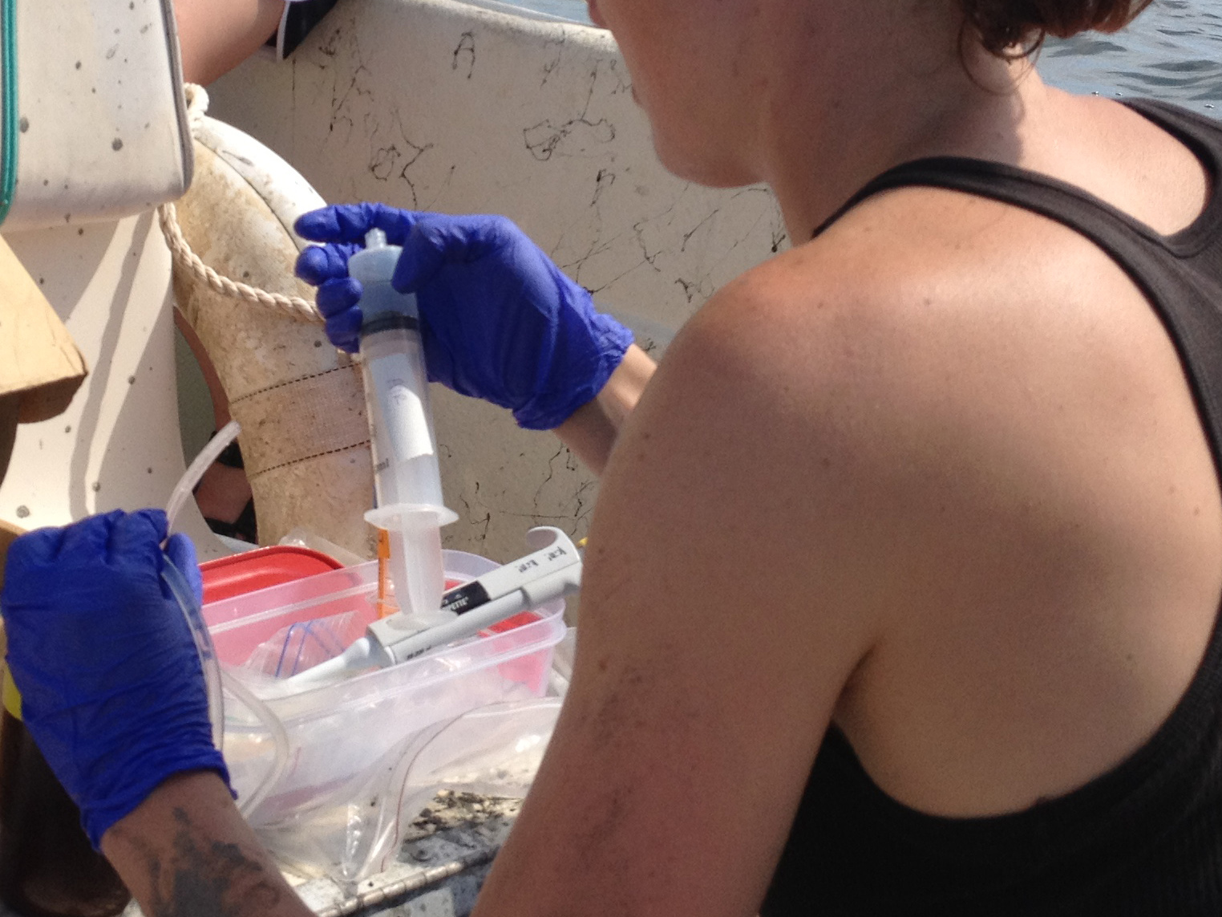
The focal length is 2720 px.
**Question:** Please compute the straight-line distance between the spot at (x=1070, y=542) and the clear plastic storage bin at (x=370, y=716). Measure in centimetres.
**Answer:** Estimated: 53 centimeters.

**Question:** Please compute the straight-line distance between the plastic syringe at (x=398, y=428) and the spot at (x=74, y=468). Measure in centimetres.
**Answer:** Estimated: 34 centimeters.

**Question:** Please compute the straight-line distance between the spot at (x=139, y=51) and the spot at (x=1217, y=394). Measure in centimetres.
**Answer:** Estimated: 91 centimeters.

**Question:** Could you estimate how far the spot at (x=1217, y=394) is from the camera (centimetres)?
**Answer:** 108 centimeters or so.

